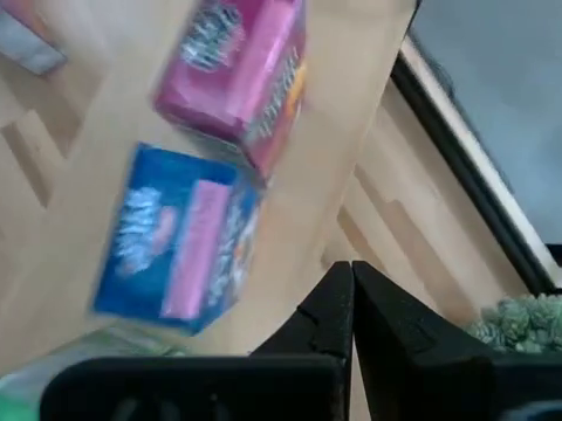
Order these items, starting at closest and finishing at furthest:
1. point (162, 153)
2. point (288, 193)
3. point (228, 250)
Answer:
point (162, 153), point (228, 250), point (288, 193)

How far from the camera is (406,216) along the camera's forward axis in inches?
16.14

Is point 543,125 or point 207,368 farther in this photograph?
point 543,125

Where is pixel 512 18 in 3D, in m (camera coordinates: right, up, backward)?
(0.850, 0.710, -1.305)

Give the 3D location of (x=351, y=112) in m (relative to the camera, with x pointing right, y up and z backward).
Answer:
(0.052, 0.072, -0.274)

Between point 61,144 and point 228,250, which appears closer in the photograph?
point 228,250

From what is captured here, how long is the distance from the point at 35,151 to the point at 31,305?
0.236m

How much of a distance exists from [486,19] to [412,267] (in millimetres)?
1332

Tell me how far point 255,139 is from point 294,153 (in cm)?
11.0

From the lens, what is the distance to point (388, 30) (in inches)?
11.01

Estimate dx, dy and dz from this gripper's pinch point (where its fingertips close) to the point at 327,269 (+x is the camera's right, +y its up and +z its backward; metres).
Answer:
(0.030, -0.046, -0.303)

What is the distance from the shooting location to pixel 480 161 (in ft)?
1.286

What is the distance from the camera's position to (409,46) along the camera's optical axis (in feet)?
1.363

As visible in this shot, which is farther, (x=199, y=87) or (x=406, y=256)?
(x=406, y=256)

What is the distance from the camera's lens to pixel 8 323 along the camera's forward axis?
0.276 meters

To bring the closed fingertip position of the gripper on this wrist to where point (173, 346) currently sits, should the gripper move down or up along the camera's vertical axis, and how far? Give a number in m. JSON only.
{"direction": "down", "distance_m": 0.074}

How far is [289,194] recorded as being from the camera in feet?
0.889

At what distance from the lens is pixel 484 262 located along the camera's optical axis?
15.62 inches

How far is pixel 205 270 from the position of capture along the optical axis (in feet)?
0.492

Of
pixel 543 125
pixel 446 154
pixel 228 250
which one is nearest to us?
pixel 228 250

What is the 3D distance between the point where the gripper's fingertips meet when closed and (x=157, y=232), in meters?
0.081

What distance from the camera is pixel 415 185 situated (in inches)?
16.20

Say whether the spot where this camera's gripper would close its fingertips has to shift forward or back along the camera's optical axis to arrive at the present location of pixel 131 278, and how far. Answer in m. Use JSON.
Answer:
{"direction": "forward", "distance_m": 0.042}

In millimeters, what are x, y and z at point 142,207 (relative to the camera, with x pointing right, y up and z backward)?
(-52, 1, -151)

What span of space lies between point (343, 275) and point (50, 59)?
47.2 cm

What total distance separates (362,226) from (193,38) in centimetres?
30.1

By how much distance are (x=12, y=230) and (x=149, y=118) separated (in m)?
0.264
